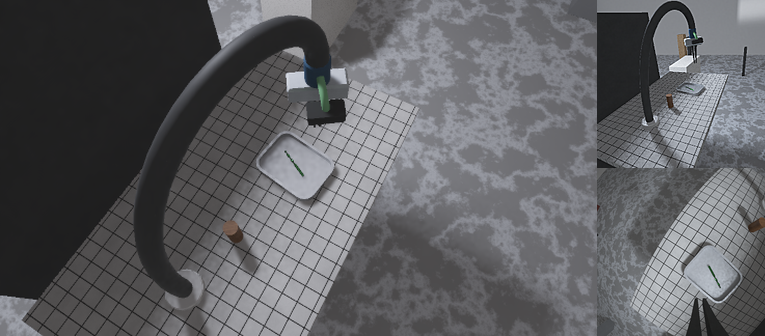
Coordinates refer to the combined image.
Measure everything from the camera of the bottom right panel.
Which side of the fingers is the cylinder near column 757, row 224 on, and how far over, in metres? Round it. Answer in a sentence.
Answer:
The lateral move that lines the hand up with the cylinder near column 757, row 224 is 0.20 metres to the right.
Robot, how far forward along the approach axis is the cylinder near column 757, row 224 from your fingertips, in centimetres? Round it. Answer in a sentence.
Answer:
The forward distance from the fingertips along the gripper's pointing direction to the cylinder near column 757, row 224 is 12 centimetres.
